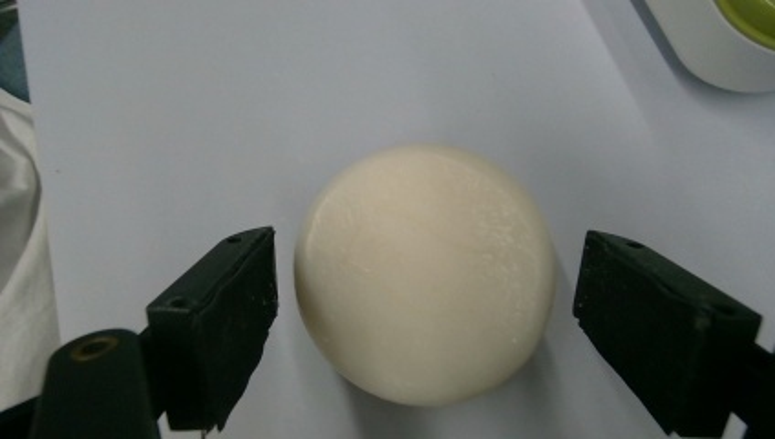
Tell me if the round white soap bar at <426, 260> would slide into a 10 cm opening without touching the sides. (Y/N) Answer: Y
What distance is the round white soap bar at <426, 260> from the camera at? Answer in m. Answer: 0.092 m
